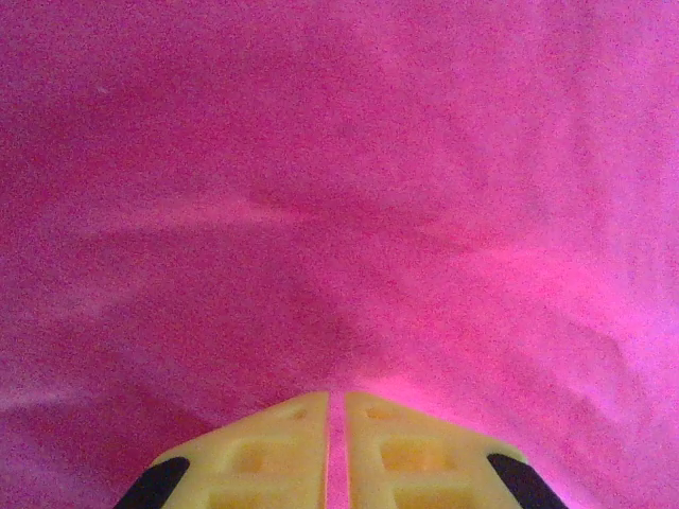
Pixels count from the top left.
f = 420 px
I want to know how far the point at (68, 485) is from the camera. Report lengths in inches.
3.2 in.
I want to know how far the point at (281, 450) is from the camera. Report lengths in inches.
2.8 in.
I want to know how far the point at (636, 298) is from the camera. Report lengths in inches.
5.7 in.
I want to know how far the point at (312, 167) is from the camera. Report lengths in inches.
2.9 in.
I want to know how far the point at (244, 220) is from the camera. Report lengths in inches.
2.9 in.
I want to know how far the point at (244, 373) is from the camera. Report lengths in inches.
3.4 in.
